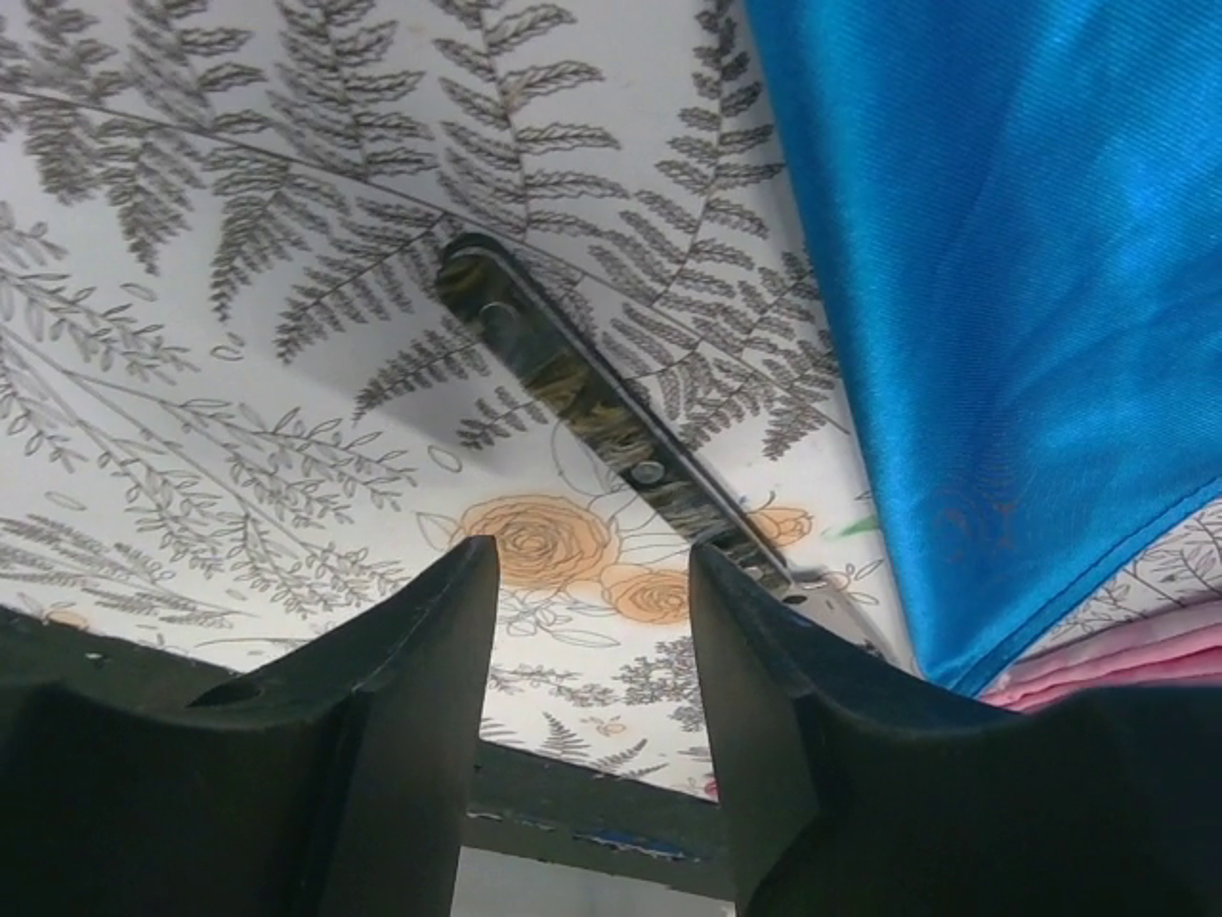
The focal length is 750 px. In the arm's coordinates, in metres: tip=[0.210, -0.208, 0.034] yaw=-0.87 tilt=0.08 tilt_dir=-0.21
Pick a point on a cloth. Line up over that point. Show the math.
Cloth: at (1007, 163)
Spot straight below the gripper: (584, 477)
Gap right in the picture ≈ 0.060 m
Gap up in the picture ≈ 0.073 m
Picture right, in the arm's axes = (cos(yaw), sin(yaw)) = (cos(-0.87), sin(-0.87)) = (0.645, -0.764)
Picture up, in the arm's axes = (-sin(yaw), cos(yaw)) = (0.764, 0.645)
Move = gap right × picture right + gap up × picture up = 0.060 × (0.645, -0.764) + 0.073 × (0.764, 0.645) = (0.094, 0.001) m
Target = tip + move = (0.210, -0.208) + (0.094, 0.001) = (0.304, -0.207) m
Length of the move = √(0.094² + 0.001²) = 0.094 m
Lined up already (within 0.02 m)? 0.094 ≥ 0.02, so no
